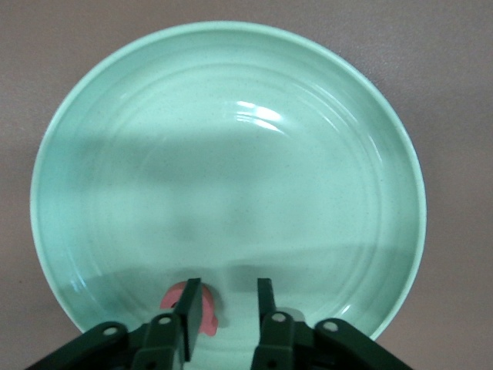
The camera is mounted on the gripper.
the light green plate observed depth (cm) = 16.1
